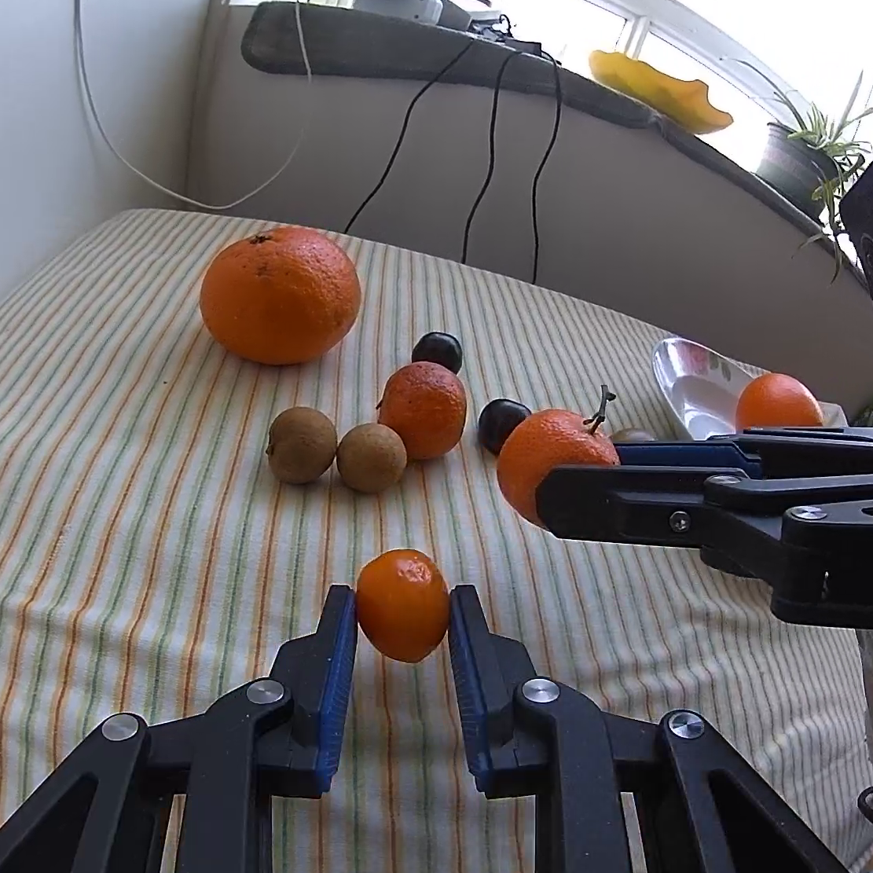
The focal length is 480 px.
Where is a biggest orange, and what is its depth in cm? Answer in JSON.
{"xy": [278, 298], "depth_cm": 17.8}
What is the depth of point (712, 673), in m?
0.150
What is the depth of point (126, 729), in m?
0.063
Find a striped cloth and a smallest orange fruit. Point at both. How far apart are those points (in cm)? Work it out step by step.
Striped cloth: pixel (68, 540), depth ≈ 12.9 cm
Smallest orange fruit: pixel (401, 589), depth ≈ 11.3 cm
Gap across the image ≈ 10.8 cm
Depth gap = 12.9 − 11.3 = 1.6 cm
Total distance = √(gap across the image² + depth gap²) = √(10.8² + 1.6²) = 10.9 cm
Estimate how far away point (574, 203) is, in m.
0.432
